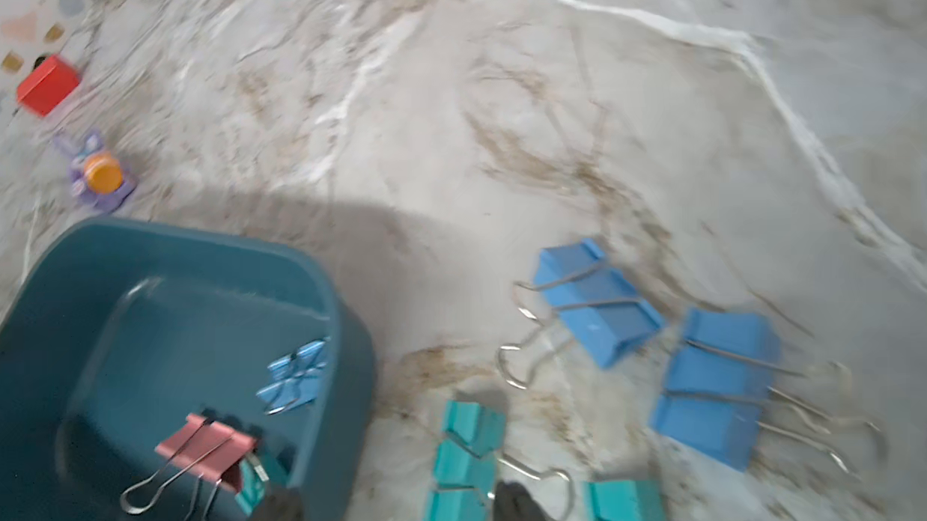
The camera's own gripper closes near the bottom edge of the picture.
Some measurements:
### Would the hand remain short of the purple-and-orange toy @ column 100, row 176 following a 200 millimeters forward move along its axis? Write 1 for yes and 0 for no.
1

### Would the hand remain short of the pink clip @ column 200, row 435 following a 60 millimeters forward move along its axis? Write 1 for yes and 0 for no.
1

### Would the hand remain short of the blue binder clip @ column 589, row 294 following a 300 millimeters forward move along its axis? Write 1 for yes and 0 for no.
0

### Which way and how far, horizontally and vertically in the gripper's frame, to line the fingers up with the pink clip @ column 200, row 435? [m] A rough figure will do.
Move 0.11 meters left and 0.14 meters down.

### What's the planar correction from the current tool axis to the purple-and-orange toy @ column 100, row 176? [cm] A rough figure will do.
Go 24 centimeters left and 6 centimeters down.

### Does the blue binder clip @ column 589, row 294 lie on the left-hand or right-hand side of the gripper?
Right.

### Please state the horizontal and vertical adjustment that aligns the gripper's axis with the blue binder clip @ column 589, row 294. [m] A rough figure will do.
Shift 0.08 meters right and 0.04 meters down.

